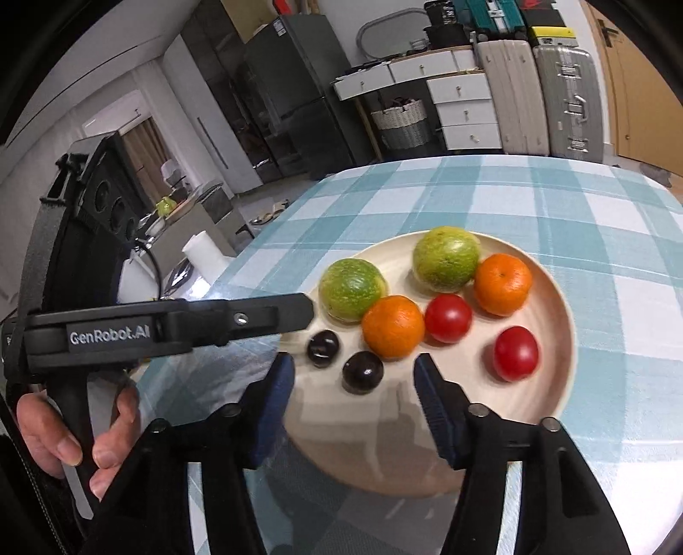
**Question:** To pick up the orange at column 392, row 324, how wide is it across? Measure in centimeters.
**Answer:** 3.9 centimeters or so.

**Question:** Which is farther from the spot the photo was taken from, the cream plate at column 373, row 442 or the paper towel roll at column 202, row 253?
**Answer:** Probably the paper towel roll.

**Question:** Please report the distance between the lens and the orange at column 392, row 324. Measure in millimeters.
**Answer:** It's 152 millimeters away.

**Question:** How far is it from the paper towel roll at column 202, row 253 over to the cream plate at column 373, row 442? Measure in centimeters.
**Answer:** It's about 54.9 centimeters.

